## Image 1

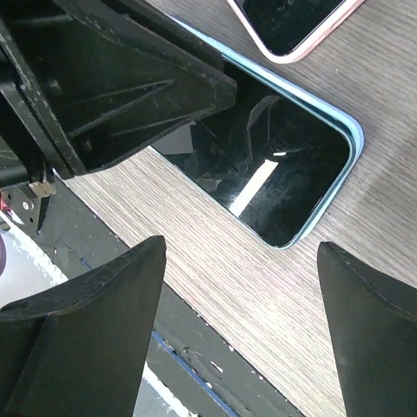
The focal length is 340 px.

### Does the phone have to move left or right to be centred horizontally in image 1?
left

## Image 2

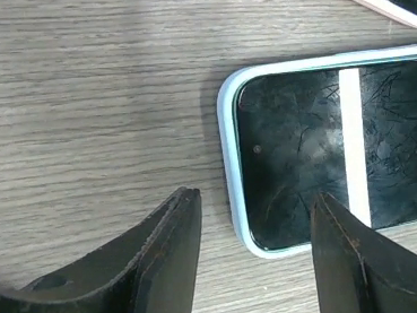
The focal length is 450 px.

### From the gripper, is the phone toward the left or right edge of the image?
right

